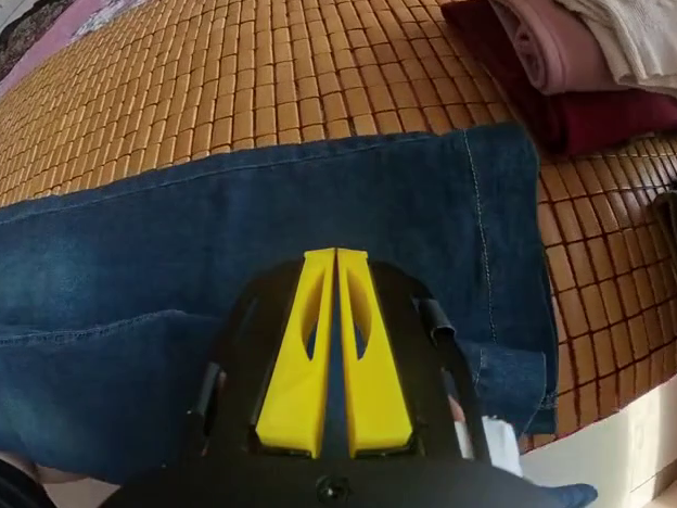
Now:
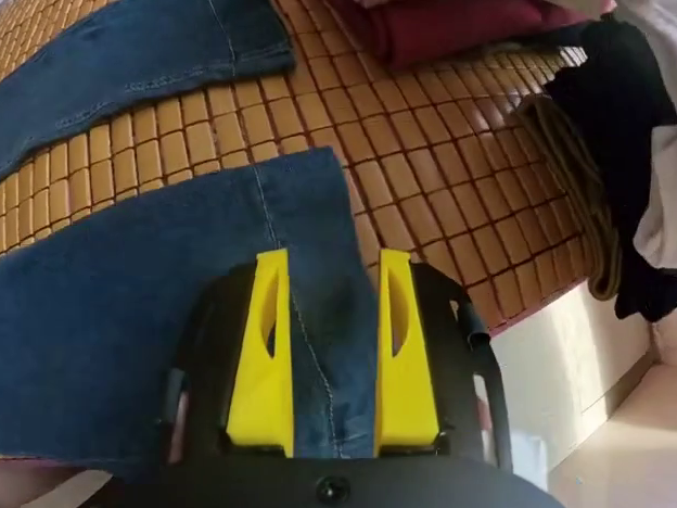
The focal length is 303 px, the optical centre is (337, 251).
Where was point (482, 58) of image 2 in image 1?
[625, 146]
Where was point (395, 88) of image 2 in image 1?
[557, 175]
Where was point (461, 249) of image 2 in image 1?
[601, 343]
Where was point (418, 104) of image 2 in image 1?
[576, 194]
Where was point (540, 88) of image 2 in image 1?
[671, 182]
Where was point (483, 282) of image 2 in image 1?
[613, 375]
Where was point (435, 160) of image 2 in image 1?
[588, 253]
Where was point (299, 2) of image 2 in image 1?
[462, 66]
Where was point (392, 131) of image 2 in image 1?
[555, 221]
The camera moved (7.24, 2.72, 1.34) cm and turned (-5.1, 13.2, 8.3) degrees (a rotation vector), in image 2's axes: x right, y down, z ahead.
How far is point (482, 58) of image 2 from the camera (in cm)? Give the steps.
In image 1: (625, 146)
Lens distortion: too large to triangulate
Depth ≈ 24.9 cm
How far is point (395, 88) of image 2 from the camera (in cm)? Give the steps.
In image 1: (557, 175)
Lens distortion: too large to triangulate
Depth ≈ 22.8 cm
